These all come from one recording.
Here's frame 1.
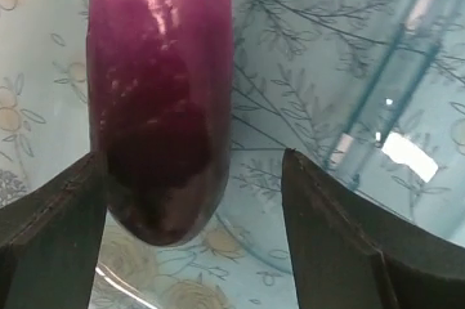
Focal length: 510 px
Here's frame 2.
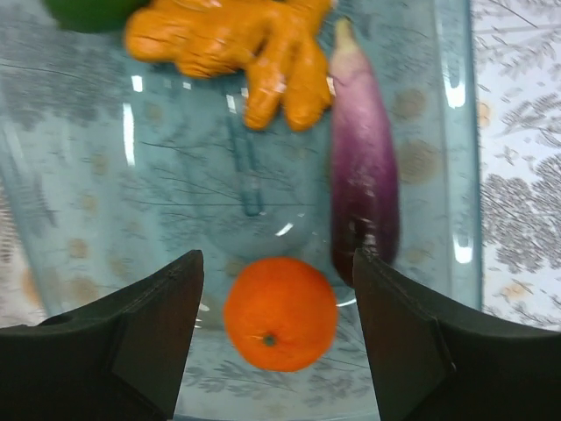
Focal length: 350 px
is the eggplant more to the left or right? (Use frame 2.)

right

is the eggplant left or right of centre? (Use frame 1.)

left

